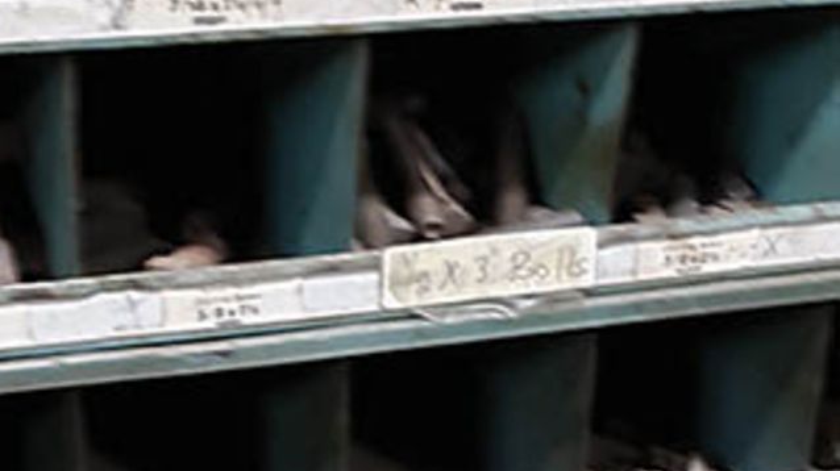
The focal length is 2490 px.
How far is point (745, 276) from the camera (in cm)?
97.6
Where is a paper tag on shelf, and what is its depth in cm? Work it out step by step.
Position in the image: (489, 267)
Endpoints: (383, 280), (595, 255)
Size in the image = √((595 − 383)² + (280 − 255)²) = 213 px
Real size ≈ 8.0 cm
Depth = focal length × real size ÷ size in the image = 2490 × 8.0 ÷ 213 = 93.5 cm
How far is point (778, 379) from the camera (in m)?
1.014
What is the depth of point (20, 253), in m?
0.919
